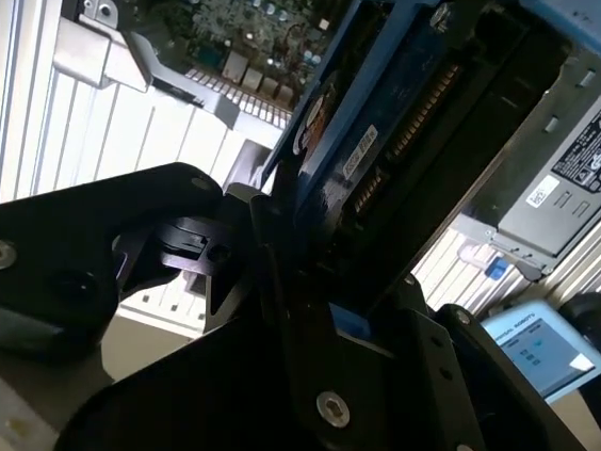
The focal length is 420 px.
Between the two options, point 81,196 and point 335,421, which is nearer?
point 335,421

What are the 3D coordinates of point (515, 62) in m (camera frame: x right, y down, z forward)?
(0.044, -0.033, 0.085)

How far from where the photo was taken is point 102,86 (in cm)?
28.6

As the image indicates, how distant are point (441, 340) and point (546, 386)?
2.248ft

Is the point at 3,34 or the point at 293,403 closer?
the point at 293,403

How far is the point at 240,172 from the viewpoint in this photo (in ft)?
1.592

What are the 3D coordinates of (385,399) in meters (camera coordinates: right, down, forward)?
(0.017, 0.035, 0.085)

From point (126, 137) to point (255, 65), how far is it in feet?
0.549

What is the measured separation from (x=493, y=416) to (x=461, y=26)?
8.8cm

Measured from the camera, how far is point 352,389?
72 mm

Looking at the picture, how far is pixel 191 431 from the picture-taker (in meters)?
0.062

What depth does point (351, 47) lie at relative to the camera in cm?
16.1

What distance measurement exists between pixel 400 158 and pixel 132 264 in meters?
0.067

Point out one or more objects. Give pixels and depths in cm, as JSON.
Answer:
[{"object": "pale lit screen", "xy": [543, 353], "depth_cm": 60.3}, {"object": "disk", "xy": [393, 129], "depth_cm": 9.9}]

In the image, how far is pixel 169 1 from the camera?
0.388 metres

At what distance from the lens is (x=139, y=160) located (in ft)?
1.577

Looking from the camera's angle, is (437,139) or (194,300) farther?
(194,300)

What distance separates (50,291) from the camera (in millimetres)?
66
